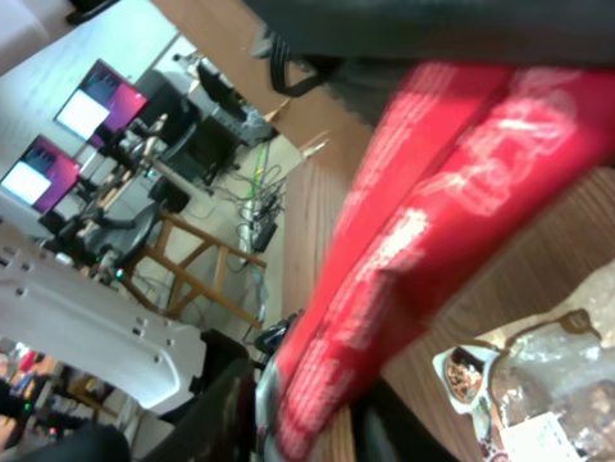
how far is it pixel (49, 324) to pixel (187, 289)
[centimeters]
roughly 203.6cm

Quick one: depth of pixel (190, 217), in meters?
The depth is 3.790m.

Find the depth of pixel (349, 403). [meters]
Close to 0.076m.

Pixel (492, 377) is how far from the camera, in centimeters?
Looks like 32.1cm.

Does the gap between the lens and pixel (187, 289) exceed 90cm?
Yes.

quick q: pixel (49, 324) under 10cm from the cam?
No.

